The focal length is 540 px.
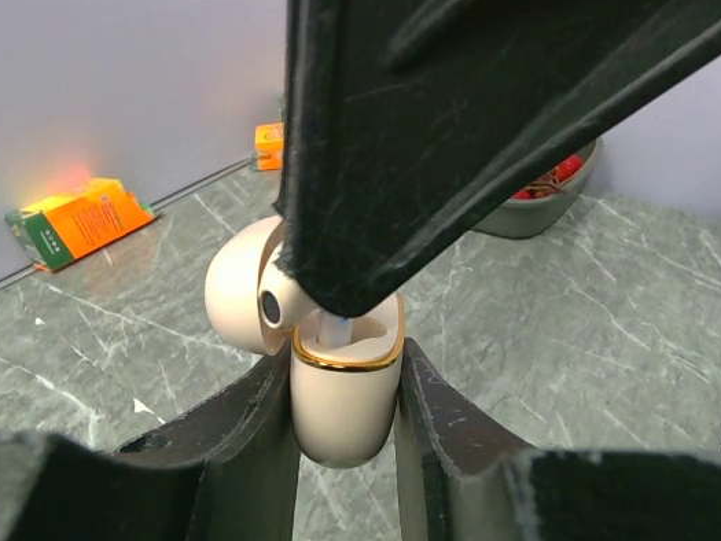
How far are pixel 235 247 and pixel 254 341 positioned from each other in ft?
0.058

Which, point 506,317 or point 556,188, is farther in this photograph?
point 556,188

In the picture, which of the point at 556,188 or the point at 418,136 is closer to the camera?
the point at 418,136

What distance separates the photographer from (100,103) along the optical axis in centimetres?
70.1

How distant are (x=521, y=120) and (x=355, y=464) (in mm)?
75

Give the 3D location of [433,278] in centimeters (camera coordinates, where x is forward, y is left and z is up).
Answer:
(60.0, -8.2, -0.9)

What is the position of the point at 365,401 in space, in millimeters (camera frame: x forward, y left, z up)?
(101, -1, -25)

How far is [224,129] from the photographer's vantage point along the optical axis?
85.8cm

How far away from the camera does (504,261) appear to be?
615mm

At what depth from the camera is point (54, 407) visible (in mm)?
487

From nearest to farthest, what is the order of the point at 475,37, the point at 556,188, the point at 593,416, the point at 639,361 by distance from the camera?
the point at 475,37 < the point at 593,416 < the point at 639,361 < the point at 556,188

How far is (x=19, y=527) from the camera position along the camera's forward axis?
0.113ft

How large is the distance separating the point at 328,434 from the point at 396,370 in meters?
0.018

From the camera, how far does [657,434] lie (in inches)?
16.46

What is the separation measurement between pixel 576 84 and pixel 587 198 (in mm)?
707

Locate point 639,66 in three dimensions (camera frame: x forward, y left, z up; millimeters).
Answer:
(66, -35, 25)

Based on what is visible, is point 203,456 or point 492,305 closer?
point 203,456

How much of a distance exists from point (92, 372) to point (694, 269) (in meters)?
0.638

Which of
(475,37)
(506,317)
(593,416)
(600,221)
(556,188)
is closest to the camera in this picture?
(475,37)

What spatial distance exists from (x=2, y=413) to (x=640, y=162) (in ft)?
2.630

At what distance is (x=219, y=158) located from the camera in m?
0.873

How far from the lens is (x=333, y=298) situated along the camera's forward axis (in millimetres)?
78

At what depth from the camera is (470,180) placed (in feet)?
0.241
